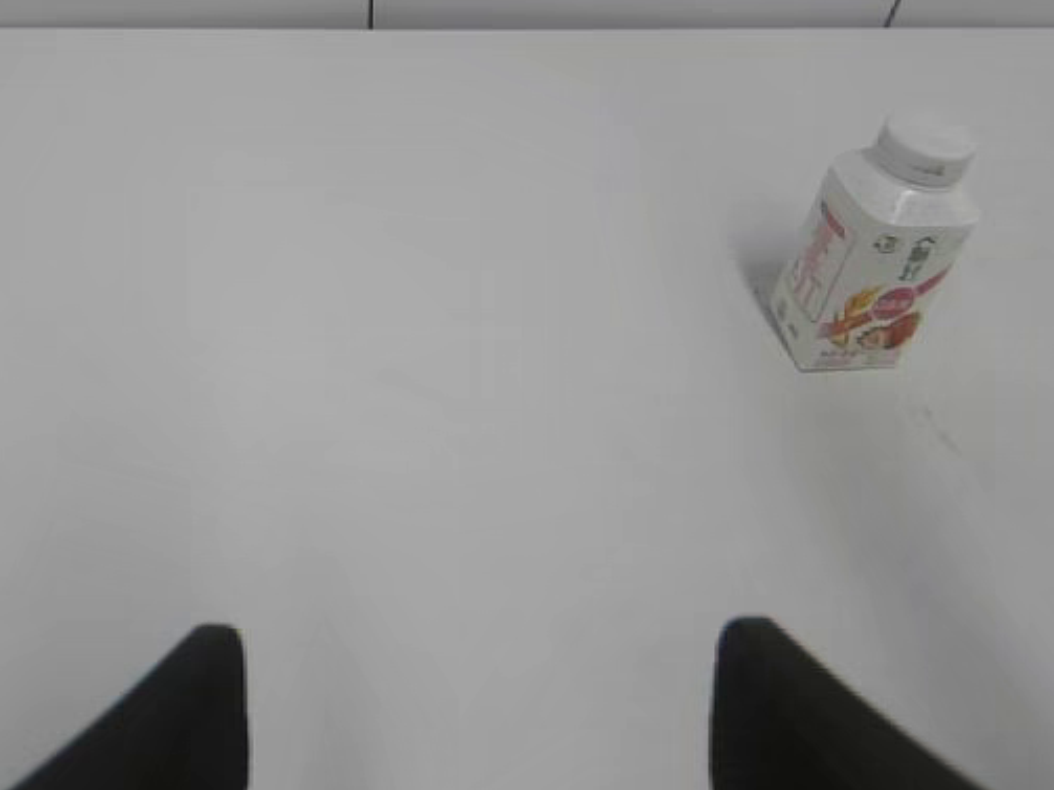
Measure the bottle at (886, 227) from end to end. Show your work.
Physical span ≈ 12.3 cm
Endpoints: (815, 370), (941, 119)
Span in the image = √((941 − 815)² + (370 − 119)²) = 281 px
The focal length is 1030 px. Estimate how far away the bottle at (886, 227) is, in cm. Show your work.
Distance from the camera = focal length × physical span ÷ span in the image = 1030 × 12.3 ÷ 281 = 45.1 cm
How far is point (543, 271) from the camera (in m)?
0.532
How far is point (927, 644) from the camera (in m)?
0.397
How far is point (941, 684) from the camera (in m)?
0.386
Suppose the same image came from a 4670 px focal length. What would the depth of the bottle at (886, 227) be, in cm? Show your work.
Distance from the camera = focal length × physical span ÷ span in the image = 4670 × 12.3 ÷ 281 = 204.4 cm
